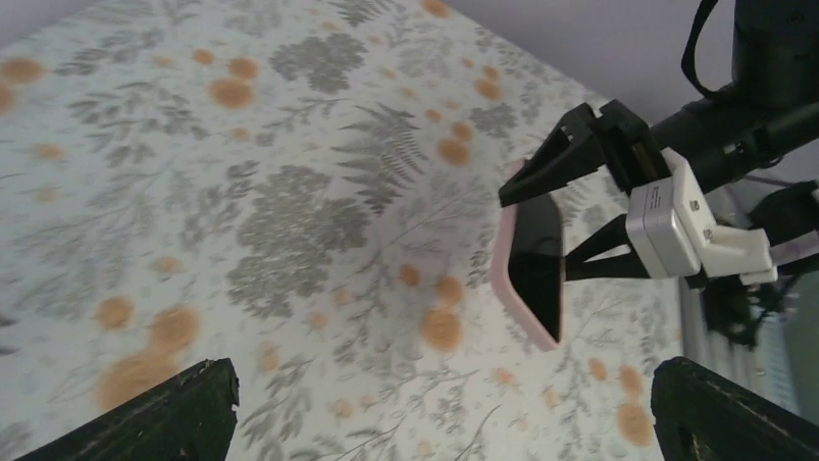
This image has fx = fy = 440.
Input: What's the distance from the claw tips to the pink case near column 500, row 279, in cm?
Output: It's 17.4 cm.
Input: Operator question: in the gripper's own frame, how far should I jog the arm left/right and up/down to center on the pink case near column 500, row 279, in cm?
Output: The gripper should go 3.6 cm right and 7.0 cm down.
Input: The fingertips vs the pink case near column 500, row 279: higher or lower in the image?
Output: In the image, the fingertips appear lower than the pink case near column 500, row 279.
